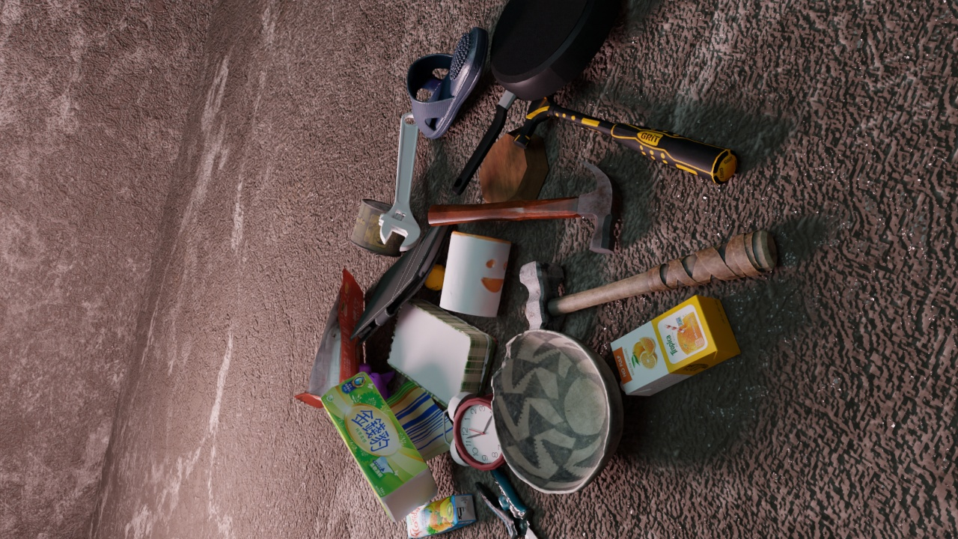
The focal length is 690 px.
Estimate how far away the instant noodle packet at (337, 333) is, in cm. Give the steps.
Edges: (353, 275), (305, 403)
Real span parallel to the image plane ~ 22.9 cm
Span in pixels = sqrt((353 - 305)**2 + (403 - 275)**2) = 137 px
Distance from the camera = focal length * real span / span in pixels = 690 * 22.9 / 137 = 115.3 cm
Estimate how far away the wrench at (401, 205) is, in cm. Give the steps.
Edges: (402, 116), (405, 251)
Real span parallel to the image plane ~ 22.1 cm
Span in pixels = sqrt((405 - 402)**2 + (251 - 116)**2) = 135 px
Distance from the camera = focal length * real span / span in pixels = 690 * 22.1 / 135 = 113.0 cm
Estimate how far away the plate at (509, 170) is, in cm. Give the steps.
Edges: (514, 129), (514, 201)
Real span parallel to the image plane ~ 9.9 cm
Span in pixels = 201 - 129 = 72 px
Distance from the camera = focal length * real span / span in pixels = 690 * 9.9 / 72 = 94.9 cm
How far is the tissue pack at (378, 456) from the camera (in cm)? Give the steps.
Edges: (341, 382), (417, 507)
Real span parallel to the image plane ~ 21.2 cm
Span in pixels = sqrt((417 - 341)**2 + (507 - 382)**2) = 146 px
Distance from the camera = focal length * real span / span in pixels = 690 * 21.2 / 146 = 100.2 cm
